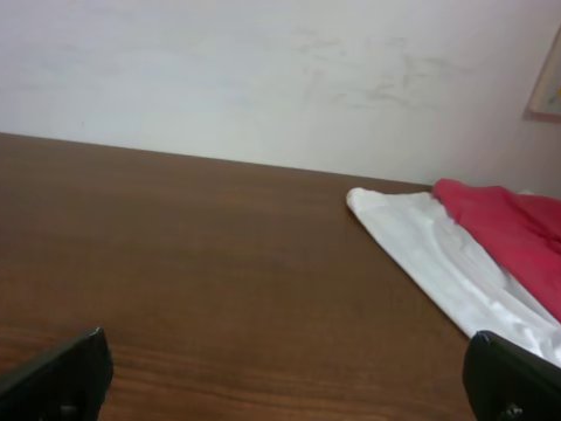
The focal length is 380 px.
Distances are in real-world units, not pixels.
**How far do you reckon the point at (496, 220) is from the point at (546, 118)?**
~20 centimeters

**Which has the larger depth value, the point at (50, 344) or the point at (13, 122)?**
Farther: the point at (13, 122)

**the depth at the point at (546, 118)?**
Roughly 57 centimeters from the viewpoint.

